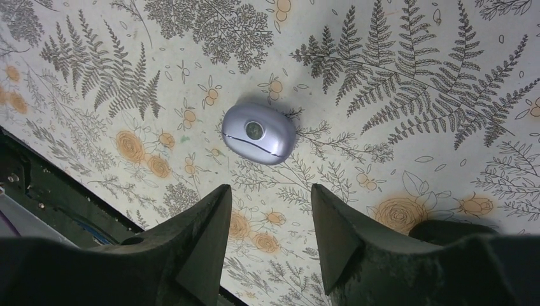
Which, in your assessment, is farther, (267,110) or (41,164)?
(41,164)

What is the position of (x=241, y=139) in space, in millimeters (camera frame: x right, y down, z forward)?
(-26, -13, 226)

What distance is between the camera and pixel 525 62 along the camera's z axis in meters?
0.167

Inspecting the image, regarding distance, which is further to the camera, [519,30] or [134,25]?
[134,25]

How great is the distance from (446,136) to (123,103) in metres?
0.302

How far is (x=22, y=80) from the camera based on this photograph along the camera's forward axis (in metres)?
0.327

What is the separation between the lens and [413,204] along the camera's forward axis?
8.99 inches

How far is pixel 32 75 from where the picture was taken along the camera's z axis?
0.318 meters

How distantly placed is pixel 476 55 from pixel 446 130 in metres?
0.052

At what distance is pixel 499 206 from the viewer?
206 millimetres

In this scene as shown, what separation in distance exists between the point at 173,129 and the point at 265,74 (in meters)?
0.118

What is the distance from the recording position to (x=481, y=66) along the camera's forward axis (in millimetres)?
175

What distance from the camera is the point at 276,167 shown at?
0.258 m

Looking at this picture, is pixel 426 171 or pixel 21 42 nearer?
pixel 426 171

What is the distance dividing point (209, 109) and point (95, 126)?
160mm

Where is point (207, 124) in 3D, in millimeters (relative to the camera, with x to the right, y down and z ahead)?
(-62, -30, 264)

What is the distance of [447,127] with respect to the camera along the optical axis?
196 mm

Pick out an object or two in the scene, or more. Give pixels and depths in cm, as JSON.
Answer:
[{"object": "charging case", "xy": [259, 134], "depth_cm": 21.7}]
